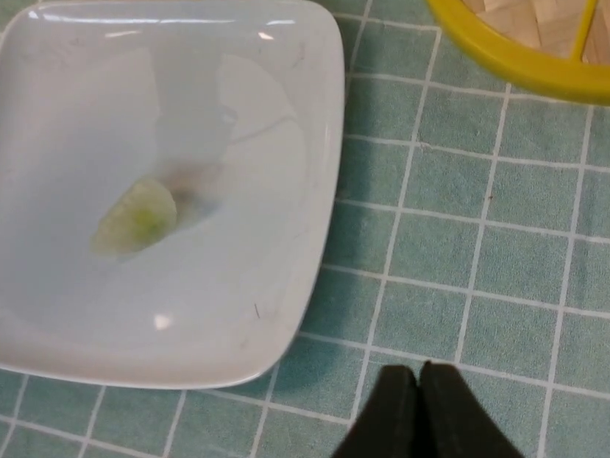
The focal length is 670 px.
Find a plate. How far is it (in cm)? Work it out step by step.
Location: (179, 88)
Edges: (104, 383), (162, 0)
Apparent size = √((162 − 104)² + (383 − 0)²) = 387 px
Real size ≈ 24.0 cm
Depth = focal length × real size / apparent size = 670 × 24.0 / 387 = 41.6 cm
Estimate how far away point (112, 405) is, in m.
0.373
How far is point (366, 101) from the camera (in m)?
0.399
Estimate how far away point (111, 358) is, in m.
0.375
